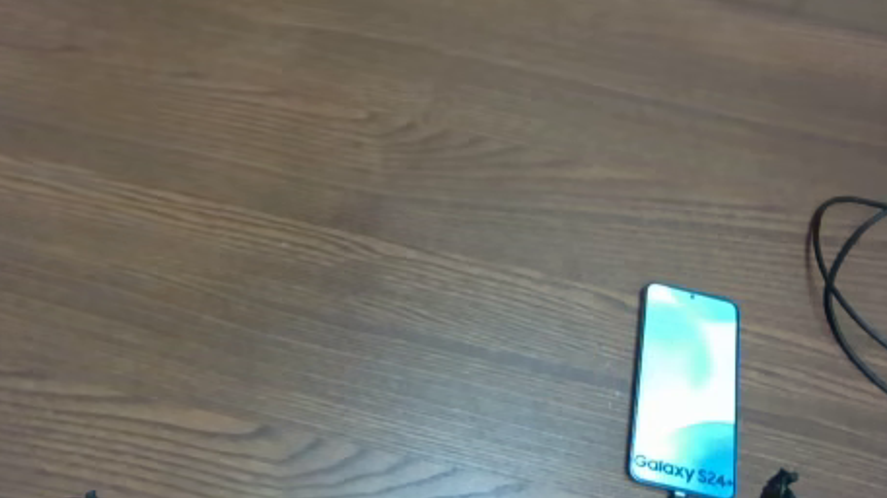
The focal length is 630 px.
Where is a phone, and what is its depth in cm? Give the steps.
Pixel: (685, 390)
Edge pixels: (635, 389), (738, 395)
Apparent size = √((738 − 635)² + (395 − 389)²) = 103 px
True size ≈ 7.7 cm
Distance = focal length × true size / apparent size = 630 × 7.7 / 103 = 47.1 cm
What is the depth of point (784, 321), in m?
0.500
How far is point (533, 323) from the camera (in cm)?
47.9
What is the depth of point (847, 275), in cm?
52.5
